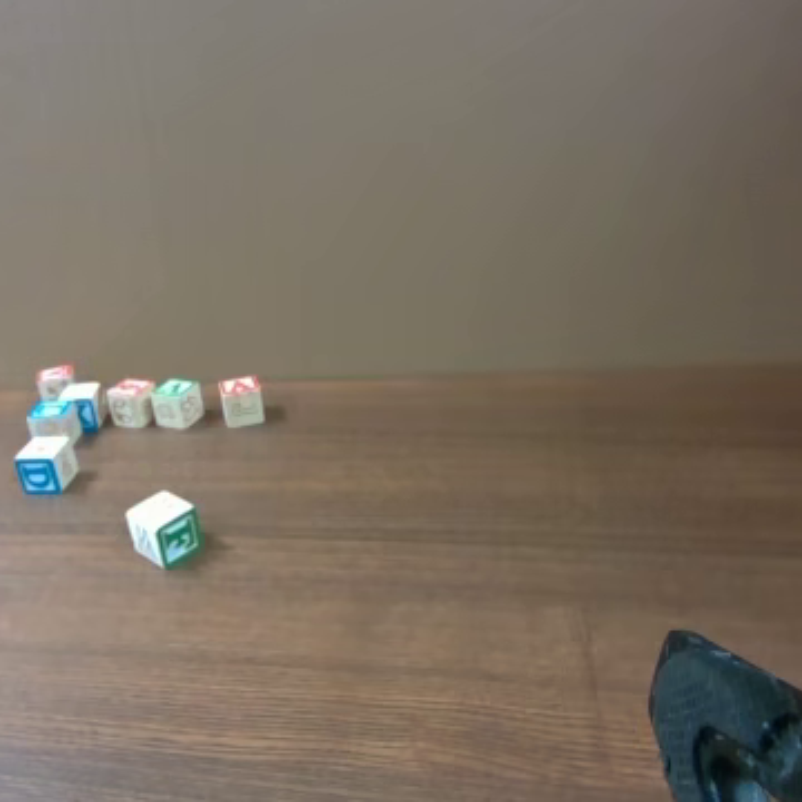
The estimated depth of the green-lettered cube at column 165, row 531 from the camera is 413mm.
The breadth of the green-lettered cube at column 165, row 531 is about 42mm.
